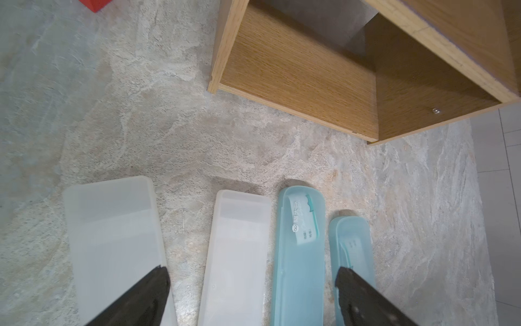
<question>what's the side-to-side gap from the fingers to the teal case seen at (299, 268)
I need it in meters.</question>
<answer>About 0.061 m to the right.</answer>
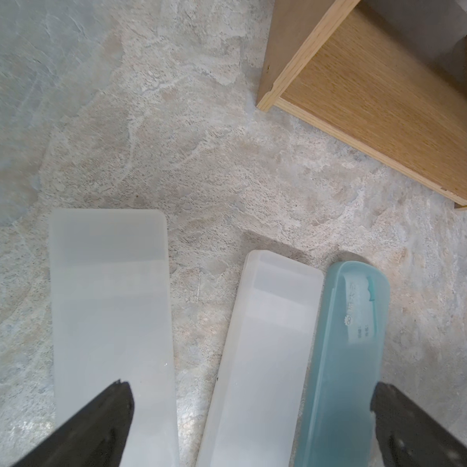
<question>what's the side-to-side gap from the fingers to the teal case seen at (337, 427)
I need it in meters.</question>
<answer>About 0.077 m to the right.</answer>
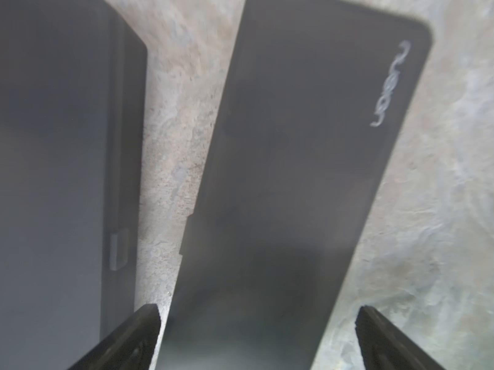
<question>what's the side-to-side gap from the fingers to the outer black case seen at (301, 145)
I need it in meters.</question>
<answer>About 0.021 m to the right.</answer>
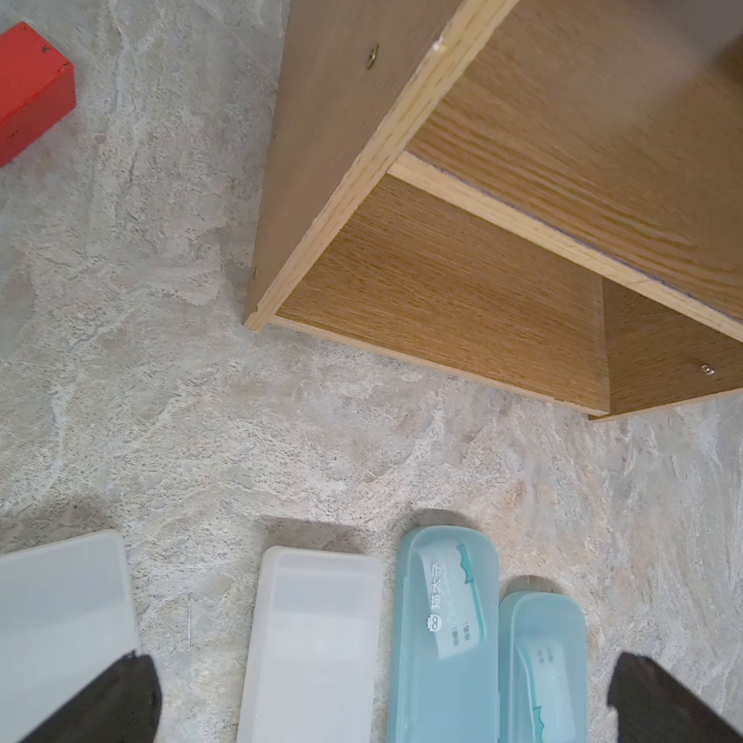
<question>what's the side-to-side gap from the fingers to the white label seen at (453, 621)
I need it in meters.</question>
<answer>About 0.041 m to the right.</answer>
